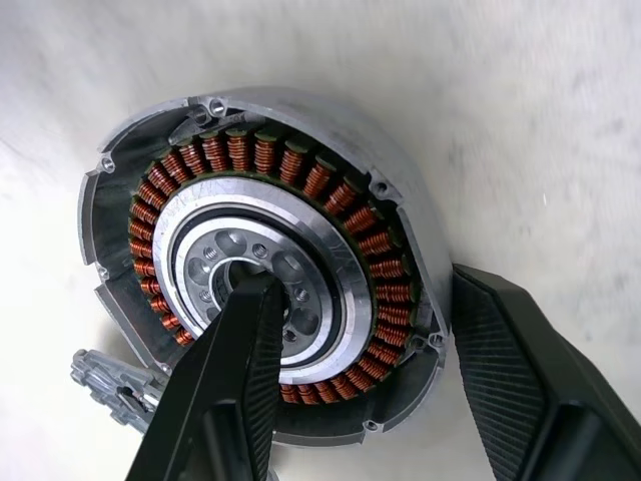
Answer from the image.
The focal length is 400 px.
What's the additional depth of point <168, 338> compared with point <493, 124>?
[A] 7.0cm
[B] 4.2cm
B
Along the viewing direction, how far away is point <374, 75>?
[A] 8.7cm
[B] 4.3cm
A
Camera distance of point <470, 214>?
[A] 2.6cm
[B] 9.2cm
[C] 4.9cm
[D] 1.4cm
B
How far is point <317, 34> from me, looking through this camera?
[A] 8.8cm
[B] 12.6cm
A
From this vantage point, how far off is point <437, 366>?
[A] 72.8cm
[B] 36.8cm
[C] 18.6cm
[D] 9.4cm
D
